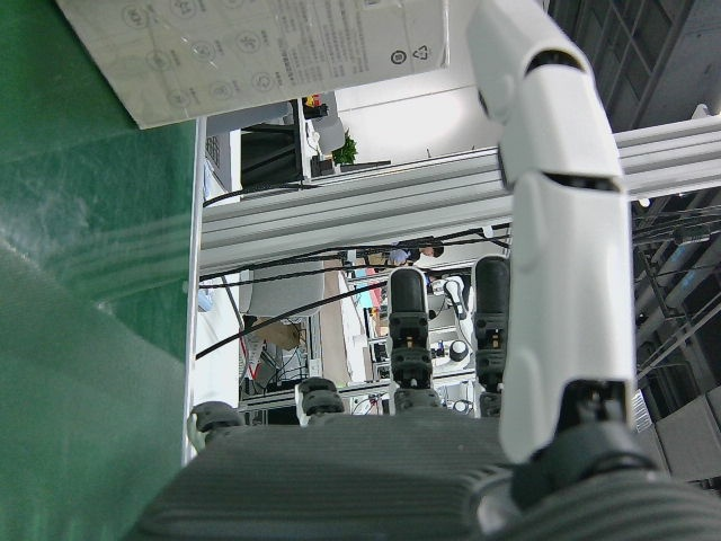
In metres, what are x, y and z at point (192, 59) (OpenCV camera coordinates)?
(-0.075, -0.095, 0.232)

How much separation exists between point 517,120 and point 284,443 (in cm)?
7.0

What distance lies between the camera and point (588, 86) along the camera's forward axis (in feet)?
0.296

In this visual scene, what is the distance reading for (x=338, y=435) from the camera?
0.100m

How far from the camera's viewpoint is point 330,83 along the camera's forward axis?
25.5 cm

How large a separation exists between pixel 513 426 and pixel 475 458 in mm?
15

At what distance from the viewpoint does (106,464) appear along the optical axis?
0.195 metres

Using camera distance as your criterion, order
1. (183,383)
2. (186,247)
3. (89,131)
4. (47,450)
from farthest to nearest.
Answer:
1. (186,247)
2. (183,383)
3. (89,131)
4. (47,450)

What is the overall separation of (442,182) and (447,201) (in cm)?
1.9

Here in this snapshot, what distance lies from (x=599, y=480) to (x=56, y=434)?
168 millimetres

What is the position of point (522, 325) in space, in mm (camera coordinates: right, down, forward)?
(24, 8, 77)

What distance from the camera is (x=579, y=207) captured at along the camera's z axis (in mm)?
77

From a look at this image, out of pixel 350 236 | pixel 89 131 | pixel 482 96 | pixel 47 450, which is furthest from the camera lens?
pixel 350 236

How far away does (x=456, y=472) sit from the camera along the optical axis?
0.084 m

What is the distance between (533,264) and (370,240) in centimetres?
41.2

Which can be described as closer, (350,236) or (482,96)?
(482,96)

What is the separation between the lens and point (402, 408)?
0.228m

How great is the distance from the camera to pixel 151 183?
0.271 metres

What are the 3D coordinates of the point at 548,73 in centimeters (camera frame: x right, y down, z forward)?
(3.2, -3.4, 8.9)

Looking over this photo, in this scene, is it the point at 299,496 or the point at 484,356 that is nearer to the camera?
the point at 299,496

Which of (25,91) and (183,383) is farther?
(183,383)

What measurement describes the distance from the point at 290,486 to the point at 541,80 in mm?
78

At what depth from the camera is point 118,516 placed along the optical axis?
0.652 feet
